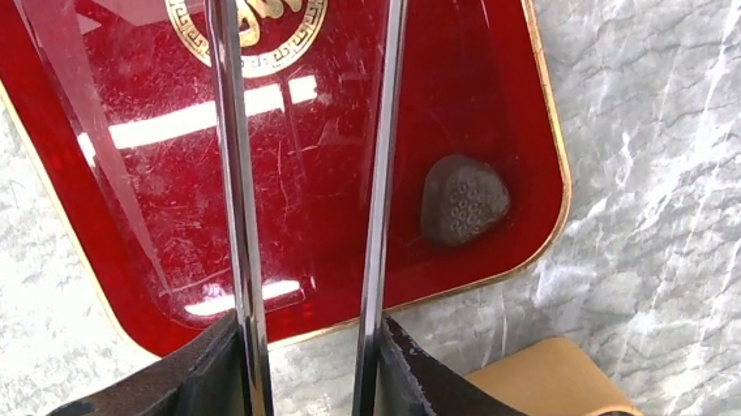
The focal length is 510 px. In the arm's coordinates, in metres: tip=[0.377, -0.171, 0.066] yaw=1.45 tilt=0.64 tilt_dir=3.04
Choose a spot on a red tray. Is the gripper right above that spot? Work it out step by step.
Red tray: at (465, 60)
Where the gripper would land: (320, 273)
Gap right in the picture ≈ 0.049 m
Gap up in the picture ≈ 0.077 m
Picture right, in the arm's axes = (cos(yaw), sin(yaw)) = (cos(1.45), sin(1.45)) = (0.121, 0.993)
Picture up, in the arm's axes = (-sin(yaw), cos(yaw)) = (-0.993, 0.121)
Move = gap right × picture right + gap up × picture up = 0.049 × (0.121, 0.993) + 0.077 × (-0.993, 0.121) = (-0.071, 0.058) m
New position = tip + move = (0.377, -0.171) + (-0.071, 0.058) = (0.306, -0.113) m
Distance to move = √((-0.071)² + 0.058²) = 0.092 m
Lined up (within 0.02 m)? 0.092 ≥ 0.02, so no
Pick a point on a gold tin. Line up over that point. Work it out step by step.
Gold tin: at (543, 380)
Where the gripper would land: (320, 273)
Gap right in the picture ≈ 0.082 m
Gap up in the picture ≈ -0.033 m
Picture right, in the arm's axes = (cos(yaw), sin(yaw)) = (cos(1.45), sin(1.45)) = (0.121, 0.993)
Picture up, in the arm's axes = (-sin(yaw), cos(yaw)) = (-0.993, 0.121)
Move = gap right × picture right + gap up × picture up = 0.082 × (0.121, 0.993) + (-0.033) × (-0.993, 0.121) = (0.043, 0.077) m
New position = tip + move = (0.377, -0.171) + (0.043, 0.077) = (0.420, -0.094) m
Distance to move = √(0.043² + 0.077²) = 0.088 m
Already lined up (within 0.02 m)? 0.088 ≥ 0.02, so no
